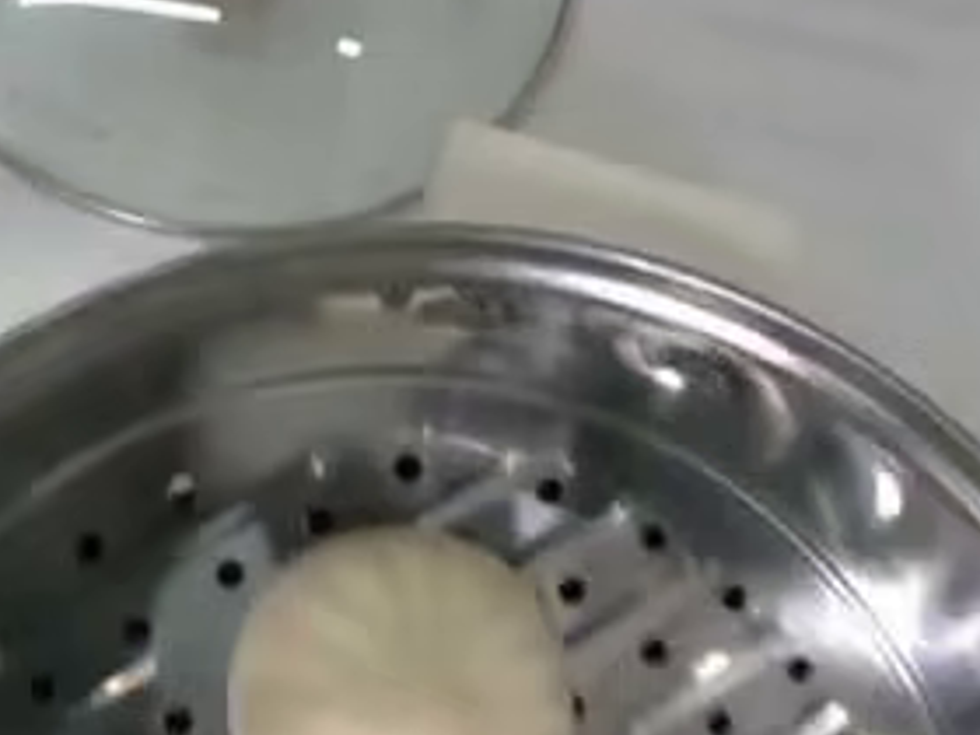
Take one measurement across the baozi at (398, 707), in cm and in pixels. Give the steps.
Physical size ≈ 7.2 cm
Edges: (225, 702), (574, 714)
Size in the image = sqrt((574 - 225)^2 + (714 - 702)^2) = 349 px
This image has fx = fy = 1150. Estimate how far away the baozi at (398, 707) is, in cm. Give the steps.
Distance from the camera = focal length * physical size / size in the image = 1150 * 7.2 / 349 = 23.7 cm
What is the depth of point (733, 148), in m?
0.462
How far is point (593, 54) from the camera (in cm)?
46.2
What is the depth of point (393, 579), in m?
0.233
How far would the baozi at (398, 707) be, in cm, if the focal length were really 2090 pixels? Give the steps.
Distance from the camera = focal length * physical size / size in the image = 2090 * 7.2 / 349 = 43.1 cm
